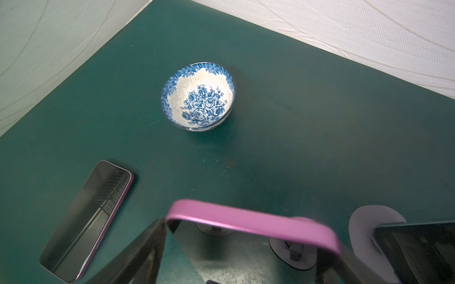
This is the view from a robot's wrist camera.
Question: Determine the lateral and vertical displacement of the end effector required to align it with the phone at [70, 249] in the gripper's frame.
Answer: It's 234 mm left and 148 mm down.

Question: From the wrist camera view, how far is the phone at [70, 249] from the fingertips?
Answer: Distance is 287 mm.

